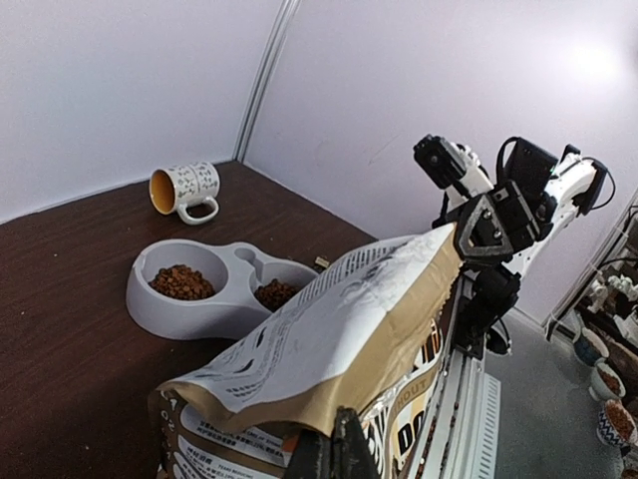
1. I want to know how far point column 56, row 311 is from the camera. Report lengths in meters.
Somewhere near 0.327 meters.
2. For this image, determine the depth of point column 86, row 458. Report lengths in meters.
It's 0.218 meters away.
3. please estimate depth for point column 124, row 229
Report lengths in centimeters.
The depth is 50.8 centimeters.
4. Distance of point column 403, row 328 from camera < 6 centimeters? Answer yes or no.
no
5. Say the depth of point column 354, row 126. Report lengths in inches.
The camera is 32.4 inches from point column 354, row 126.
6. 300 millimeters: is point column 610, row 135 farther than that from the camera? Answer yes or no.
yes
